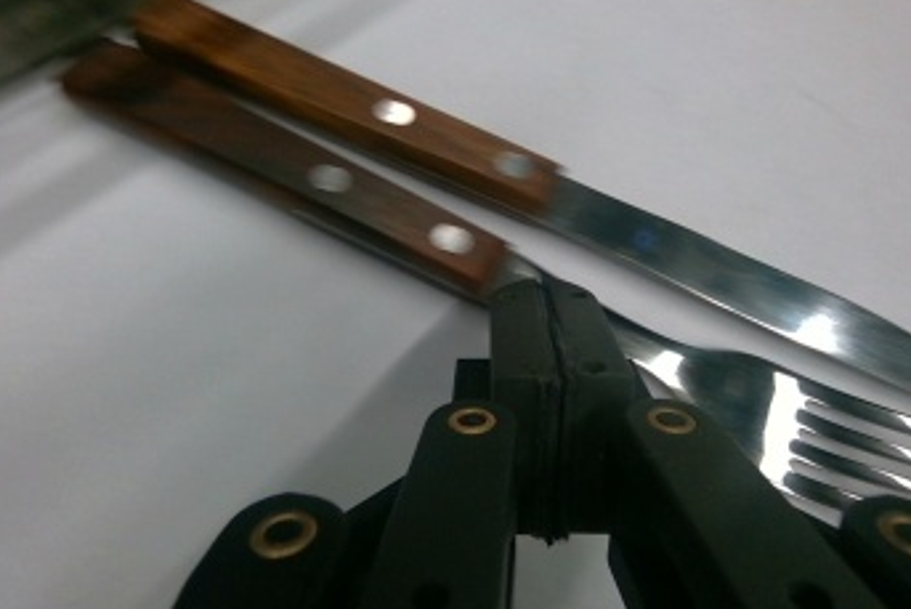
To fit around the wooden handle at (187, 33), the fingers should spread 1.4 centimetres.
The real-world length of the wooden handle at (187, 33) comes to approximately 9.6 centimetres.
From the viewpoint of this photo, the wooden handle at (187, 33) is 12.3 centimetres away.
The depth at the fork at (840, 450) is 11.2 centimetres.
